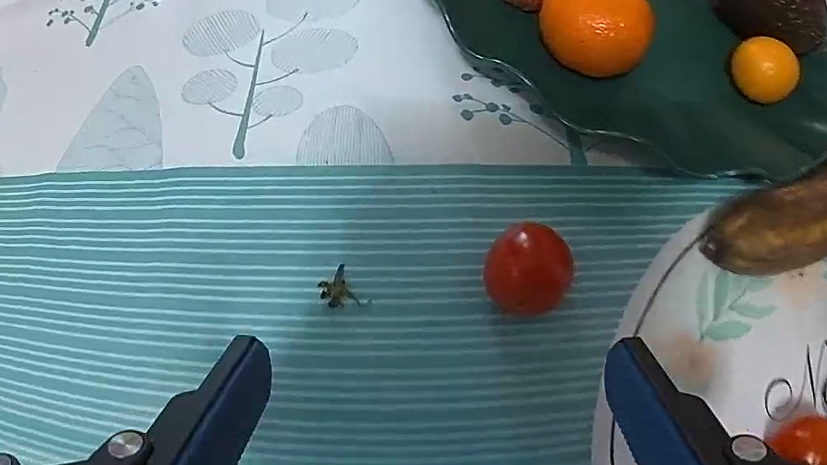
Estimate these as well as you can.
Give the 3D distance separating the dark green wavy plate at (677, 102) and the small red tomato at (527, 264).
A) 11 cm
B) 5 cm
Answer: A
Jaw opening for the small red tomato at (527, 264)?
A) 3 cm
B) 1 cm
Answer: A
